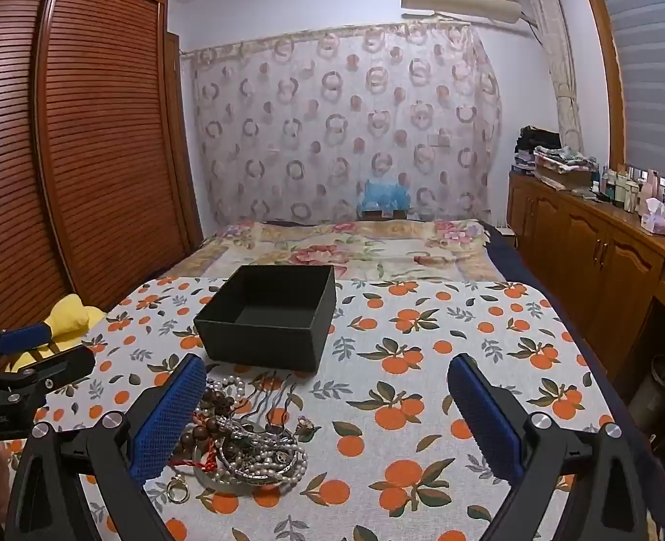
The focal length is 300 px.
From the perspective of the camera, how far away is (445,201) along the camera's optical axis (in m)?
2.03

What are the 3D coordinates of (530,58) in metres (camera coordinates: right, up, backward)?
(1.497, 1.599, -1.424)

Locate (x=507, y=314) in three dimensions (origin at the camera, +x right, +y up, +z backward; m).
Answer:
(0.222, -0.055, -0.328)

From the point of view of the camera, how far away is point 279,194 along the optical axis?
2.21 meters

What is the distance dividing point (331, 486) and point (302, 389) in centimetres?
10.5

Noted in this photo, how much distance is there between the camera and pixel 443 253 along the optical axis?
3.917 ft

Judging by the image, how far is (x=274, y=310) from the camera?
0.39 metres

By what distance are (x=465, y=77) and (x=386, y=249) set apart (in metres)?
1.50

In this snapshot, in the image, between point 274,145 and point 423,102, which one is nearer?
point 423,102

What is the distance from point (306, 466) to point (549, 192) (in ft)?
6.09

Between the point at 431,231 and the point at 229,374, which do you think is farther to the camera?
the point at 431,231

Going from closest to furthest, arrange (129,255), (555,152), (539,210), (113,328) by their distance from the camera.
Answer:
1. (113,328)
2. (129,255)
3. (555,152)
4. (539,210)

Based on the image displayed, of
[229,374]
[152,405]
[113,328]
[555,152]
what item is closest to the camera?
[152,405]

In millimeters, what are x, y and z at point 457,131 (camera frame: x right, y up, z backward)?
(883, 982, -1810)

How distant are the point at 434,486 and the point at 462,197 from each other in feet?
7.01

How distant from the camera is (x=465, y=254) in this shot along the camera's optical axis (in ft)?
3.82

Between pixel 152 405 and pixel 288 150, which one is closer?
pixel 152 405

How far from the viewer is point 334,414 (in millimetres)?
236

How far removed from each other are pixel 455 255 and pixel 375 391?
1.03m

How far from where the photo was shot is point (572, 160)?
113.6 cm

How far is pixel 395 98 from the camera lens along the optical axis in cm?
181.1

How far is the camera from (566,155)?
118.4 centimetres

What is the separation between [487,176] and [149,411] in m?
2.30
